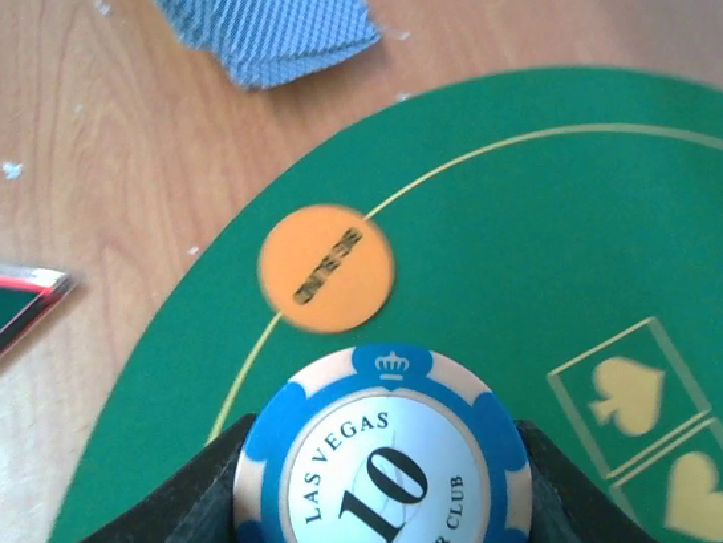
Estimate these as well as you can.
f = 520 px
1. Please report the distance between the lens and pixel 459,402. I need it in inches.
2.7 in
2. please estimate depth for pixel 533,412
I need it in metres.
0.190 m
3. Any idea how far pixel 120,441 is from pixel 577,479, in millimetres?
144 mm
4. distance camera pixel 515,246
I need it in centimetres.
21.2 cm
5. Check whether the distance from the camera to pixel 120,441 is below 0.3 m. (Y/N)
Y
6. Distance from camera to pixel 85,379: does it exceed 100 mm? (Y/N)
Y
